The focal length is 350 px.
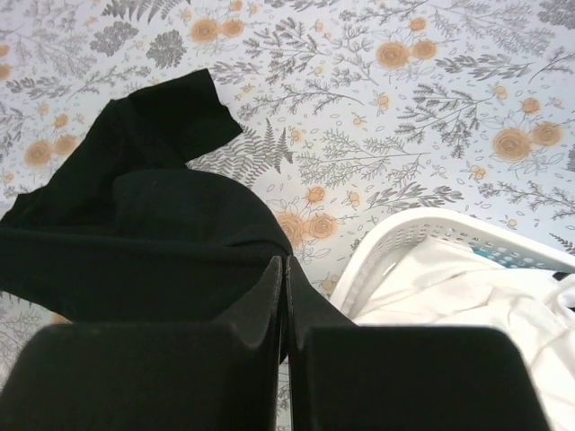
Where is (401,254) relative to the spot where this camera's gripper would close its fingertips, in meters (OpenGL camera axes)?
(0.119, -0.017, -0.218)

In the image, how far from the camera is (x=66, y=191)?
1.382 feet

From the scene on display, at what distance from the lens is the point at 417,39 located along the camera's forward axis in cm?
44.9

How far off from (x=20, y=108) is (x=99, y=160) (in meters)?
0.20

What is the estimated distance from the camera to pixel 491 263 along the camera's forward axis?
1.042 ft

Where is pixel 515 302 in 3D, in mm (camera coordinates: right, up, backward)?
(193, -70, -297)

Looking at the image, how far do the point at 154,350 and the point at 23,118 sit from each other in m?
0.61

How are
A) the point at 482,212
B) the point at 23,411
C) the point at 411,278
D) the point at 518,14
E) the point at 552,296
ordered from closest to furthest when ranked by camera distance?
the point at 23,411 < the point at 552,296 < the point at 411,278 < the point at 482,212 < the point at 518,14

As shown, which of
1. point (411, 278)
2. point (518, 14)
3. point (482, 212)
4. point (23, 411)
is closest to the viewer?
point (23, 411)

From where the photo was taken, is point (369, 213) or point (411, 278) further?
point (369, 213)

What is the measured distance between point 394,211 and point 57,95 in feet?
1.62

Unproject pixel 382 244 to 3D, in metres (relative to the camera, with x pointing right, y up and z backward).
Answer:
(0.087, -0.023, -0.326)

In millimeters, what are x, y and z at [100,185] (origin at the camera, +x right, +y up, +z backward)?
(-222, 40, -415)

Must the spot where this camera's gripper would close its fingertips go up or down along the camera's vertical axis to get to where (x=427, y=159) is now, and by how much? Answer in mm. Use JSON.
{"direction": "up", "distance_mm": 90}

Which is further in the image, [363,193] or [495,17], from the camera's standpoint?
[495,17]

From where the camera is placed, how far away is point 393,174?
0.41 m

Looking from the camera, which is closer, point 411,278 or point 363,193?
point 411,278

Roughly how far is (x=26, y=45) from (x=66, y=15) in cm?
7.5

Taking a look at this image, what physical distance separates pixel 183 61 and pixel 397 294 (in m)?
0.41

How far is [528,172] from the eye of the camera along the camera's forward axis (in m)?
0.39

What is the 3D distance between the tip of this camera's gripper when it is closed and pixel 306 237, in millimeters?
261

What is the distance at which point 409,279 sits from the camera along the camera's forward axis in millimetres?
353

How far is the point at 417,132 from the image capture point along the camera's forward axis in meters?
0.42

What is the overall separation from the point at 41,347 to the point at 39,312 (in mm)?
497

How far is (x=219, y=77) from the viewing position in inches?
18.62

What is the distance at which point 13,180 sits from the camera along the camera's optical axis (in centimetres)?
47.8

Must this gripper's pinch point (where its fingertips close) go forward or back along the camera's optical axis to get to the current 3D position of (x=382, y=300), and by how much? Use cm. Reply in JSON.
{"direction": "forward", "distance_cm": 20.3}
